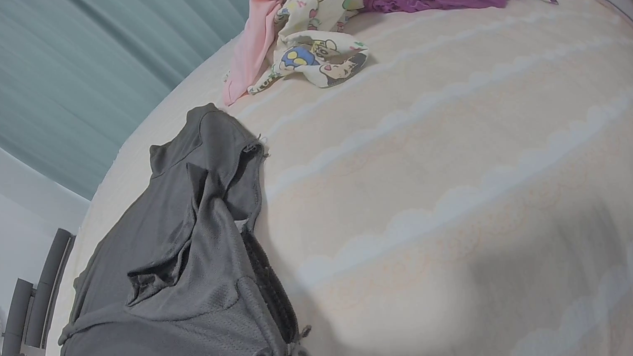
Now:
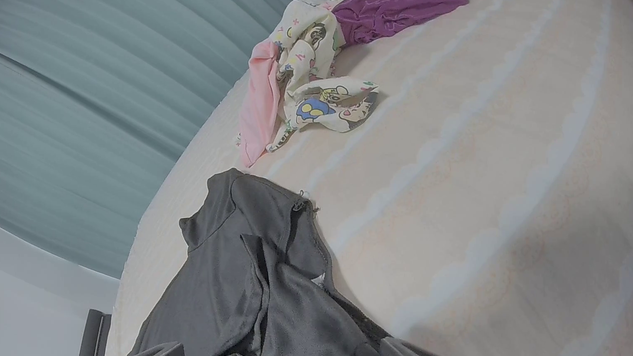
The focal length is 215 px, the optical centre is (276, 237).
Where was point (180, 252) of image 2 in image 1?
[146, 178]
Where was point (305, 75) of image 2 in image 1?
[303, 24]
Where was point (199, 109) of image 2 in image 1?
[208, 41]
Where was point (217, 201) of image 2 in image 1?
[189, 133]
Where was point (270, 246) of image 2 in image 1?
[214, 181]
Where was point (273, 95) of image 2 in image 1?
[265, 37]
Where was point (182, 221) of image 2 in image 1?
[153, 148]
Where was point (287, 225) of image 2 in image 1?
[235, 165]
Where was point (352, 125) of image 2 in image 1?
[330, 82]
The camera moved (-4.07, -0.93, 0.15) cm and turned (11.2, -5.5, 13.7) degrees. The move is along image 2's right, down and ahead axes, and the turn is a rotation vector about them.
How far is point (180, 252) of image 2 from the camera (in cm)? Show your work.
Same point in image 1: (146, 178)
Lens distortion: too large to triangulate
Depth ≈ 42.8 cm
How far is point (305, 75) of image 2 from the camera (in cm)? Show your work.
Same point in image 1: (303, 24)
Lens distortion: too large to triangulate
Depth ≈ 23.1 cm
